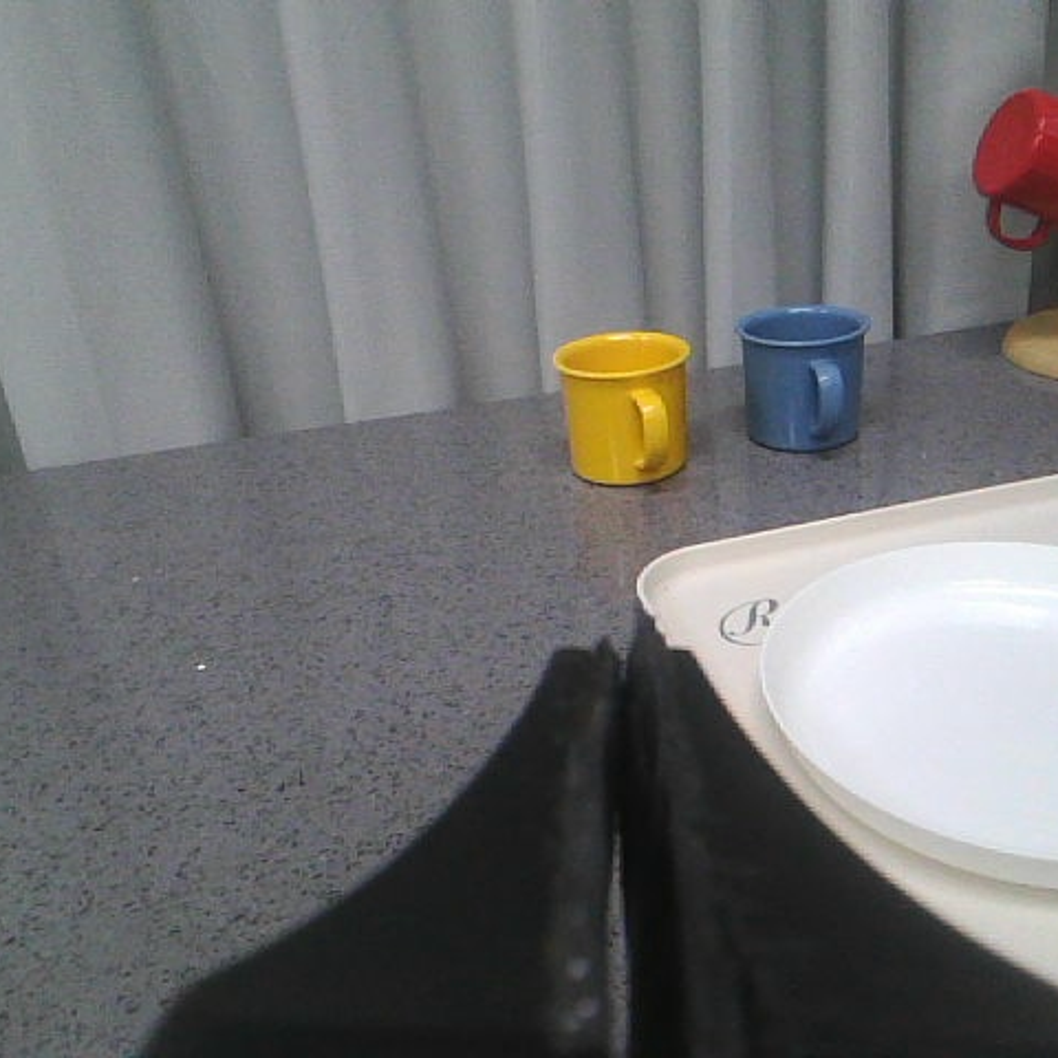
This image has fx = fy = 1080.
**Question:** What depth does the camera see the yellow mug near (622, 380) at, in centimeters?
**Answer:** 57.6 cm.

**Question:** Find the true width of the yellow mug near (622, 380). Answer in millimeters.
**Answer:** 68 mm.

